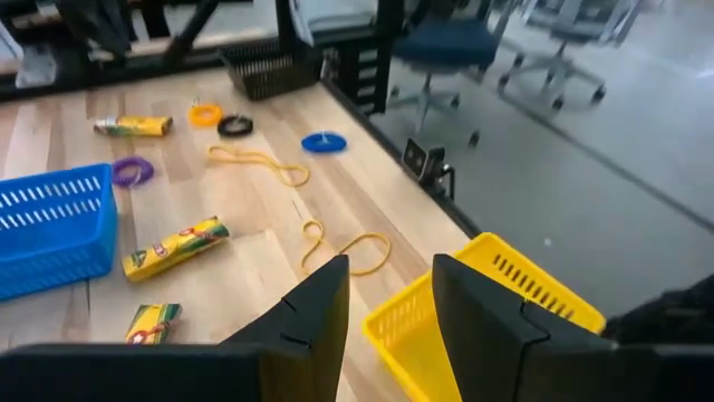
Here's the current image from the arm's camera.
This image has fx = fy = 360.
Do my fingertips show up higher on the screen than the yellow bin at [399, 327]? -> yes
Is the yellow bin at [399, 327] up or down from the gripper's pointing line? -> down
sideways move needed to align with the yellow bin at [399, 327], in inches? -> right by 0.9 in
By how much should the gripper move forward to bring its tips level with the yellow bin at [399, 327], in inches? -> 5.7 in
